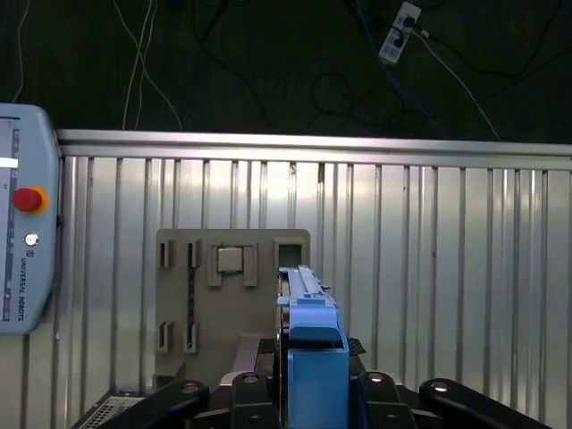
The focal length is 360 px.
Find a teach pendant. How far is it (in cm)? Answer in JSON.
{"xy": [22, 222], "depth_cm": 45.0}
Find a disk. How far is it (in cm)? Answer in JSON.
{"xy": [307, 330], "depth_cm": 12.1}
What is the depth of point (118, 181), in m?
0.491
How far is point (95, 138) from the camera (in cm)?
48.7
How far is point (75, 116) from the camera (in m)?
1.315
